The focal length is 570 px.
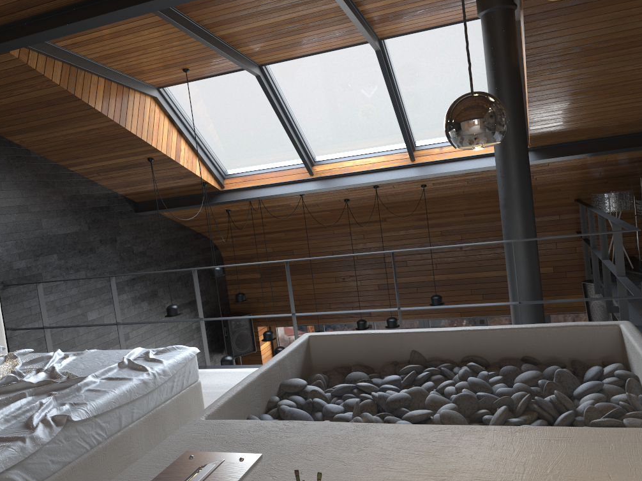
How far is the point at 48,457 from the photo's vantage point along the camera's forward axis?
2287mm

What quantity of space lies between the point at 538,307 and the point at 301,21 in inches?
128

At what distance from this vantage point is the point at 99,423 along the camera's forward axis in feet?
8.42

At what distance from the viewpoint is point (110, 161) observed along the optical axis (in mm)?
6747

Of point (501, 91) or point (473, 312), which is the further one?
point (473, 312)

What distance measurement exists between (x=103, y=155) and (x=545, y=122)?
16.1 ft

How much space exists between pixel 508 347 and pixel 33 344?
17.3 ft

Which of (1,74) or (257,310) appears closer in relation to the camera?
(1,74)

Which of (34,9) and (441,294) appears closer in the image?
(34,9)

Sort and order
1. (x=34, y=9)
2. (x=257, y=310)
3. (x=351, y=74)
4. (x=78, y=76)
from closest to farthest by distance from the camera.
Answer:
(x=34, y=9) < (x=78, y=76) < (x=351, y=74) < (x=257, y=310)

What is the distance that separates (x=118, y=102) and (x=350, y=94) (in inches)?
97.7

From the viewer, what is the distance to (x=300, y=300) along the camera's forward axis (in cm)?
987

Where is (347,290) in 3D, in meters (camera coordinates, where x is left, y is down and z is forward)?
(-0.45, 0.85, 9.56)

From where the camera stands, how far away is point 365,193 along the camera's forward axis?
25.5 feet

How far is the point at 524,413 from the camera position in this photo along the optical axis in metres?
2.37

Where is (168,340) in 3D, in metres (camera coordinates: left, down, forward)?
(2.30, 1.51, 8.52)

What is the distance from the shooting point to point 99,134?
19.9ft

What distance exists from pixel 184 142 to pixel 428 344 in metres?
4.71

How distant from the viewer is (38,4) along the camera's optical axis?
406 centimetres

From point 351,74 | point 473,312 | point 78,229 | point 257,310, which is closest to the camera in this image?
point 351,74

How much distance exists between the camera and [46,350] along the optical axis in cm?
639

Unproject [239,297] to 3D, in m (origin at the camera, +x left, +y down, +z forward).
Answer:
(1.22, 0.86, 8.50)

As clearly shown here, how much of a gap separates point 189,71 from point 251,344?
523cm
